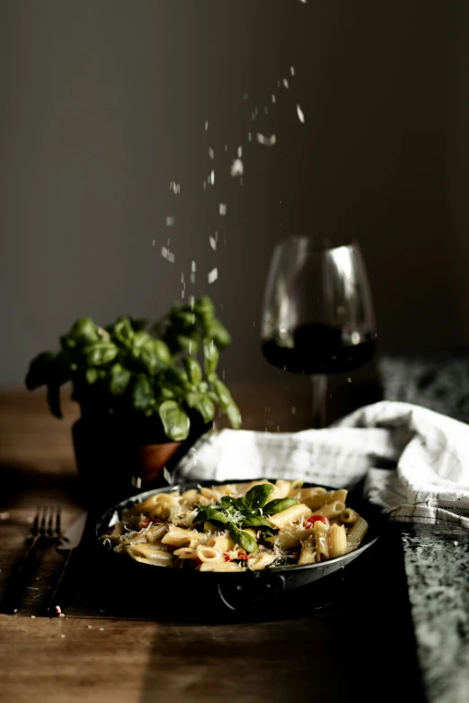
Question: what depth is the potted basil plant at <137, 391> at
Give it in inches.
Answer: ~48.1 inches

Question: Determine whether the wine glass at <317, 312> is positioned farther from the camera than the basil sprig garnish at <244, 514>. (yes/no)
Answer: yes

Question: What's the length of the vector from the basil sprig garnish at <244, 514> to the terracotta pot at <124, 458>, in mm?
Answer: ~200 millimetres

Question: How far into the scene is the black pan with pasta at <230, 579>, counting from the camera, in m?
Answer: ~0.962 metres

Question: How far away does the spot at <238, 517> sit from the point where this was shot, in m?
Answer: ~1.051 metres

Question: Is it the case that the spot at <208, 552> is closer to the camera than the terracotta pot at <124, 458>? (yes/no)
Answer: yes

